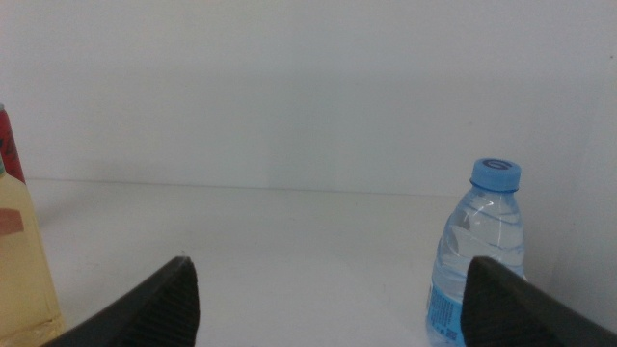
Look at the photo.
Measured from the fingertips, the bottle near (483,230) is 21 cm away.
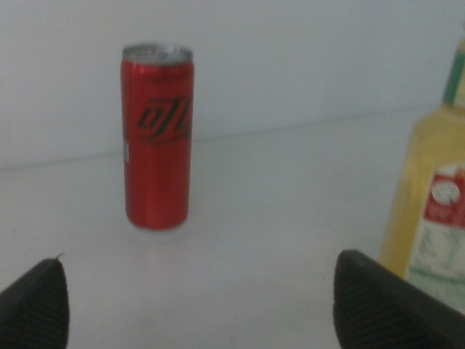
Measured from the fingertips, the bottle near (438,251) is 18 cm away.
